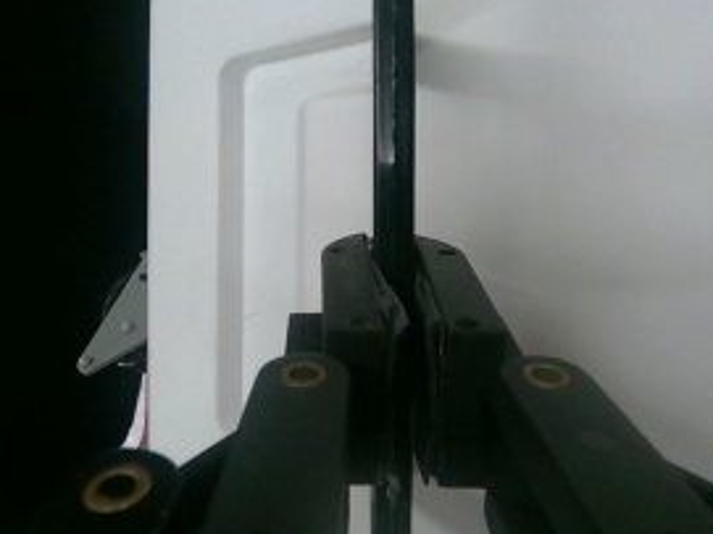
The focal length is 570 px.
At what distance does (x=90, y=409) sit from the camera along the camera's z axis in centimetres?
112.8

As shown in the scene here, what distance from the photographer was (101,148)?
1.036m

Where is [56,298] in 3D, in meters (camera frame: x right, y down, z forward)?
(-0.556, 0.058, 1.042)

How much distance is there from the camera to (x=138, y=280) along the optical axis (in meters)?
0.329

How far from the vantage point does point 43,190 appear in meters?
0.990

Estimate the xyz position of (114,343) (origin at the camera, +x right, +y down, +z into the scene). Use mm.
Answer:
(-132, 42, 309)

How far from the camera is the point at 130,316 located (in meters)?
0.316

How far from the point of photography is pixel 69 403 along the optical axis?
110.2cm

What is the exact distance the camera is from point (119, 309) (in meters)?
0.320

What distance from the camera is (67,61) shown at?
0.966m

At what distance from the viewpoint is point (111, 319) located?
0.316 m

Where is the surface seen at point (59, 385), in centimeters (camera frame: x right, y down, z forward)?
(-56.9, 22.7, 108.0)
